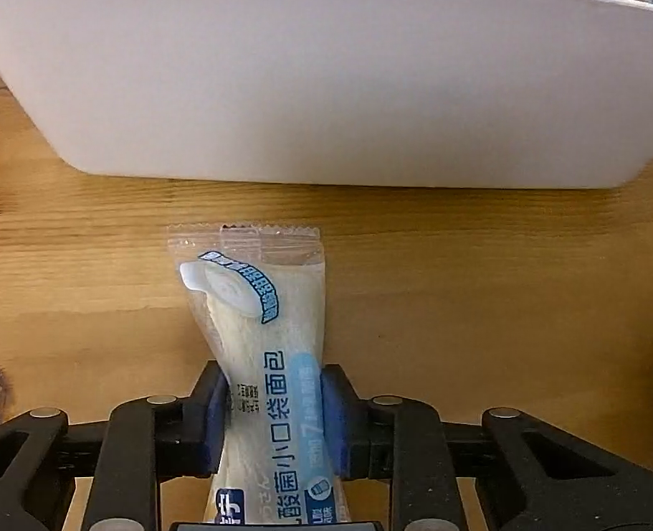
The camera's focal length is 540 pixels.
Measure how far the spot at (495, 145) and the shared basket at (348, 80) are from each other.
approx 67 millimeters
camera distance: the shared basket at (348, 80) less than the bread packet at (269, 367)?
No
Now determine: the spot at (422, 195) or the spot at (495, 145), which is farther from the camera?
The spot at (422, 195), I'd say.
Can you tell how far the spot at (564, 126) is from the camera?
That's 171 millimeters.
what is distance of the spot at (559, 244) to the camera
Its depth is about 221 millimeters.
Can you tell if the spot at (566, 72) is more than 300 millimeters away from the camera?
No
